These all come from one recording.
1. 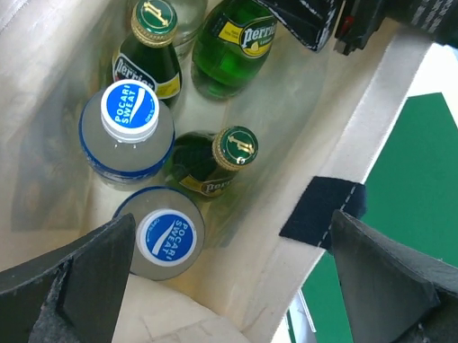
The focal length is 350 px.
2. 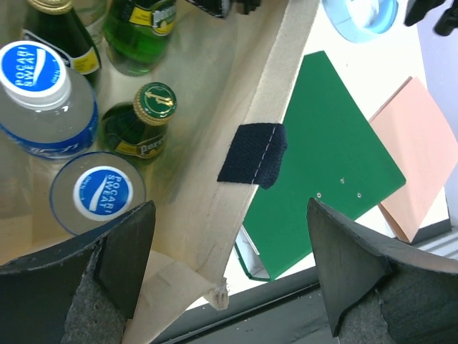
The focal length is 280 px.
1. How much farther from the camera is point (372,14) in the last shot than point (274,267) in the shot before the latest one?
17.0 inches
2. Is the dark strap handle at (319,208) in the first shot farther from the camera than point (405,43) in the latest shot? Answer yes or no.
no
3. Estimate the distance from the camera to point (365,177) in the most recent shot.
around 17.9 inches
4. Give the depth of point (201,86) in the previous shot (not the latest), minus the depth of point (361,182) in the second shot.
-2.8 inches
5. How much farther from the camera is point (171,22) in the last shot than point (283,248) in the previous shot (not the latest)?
4.0 inches
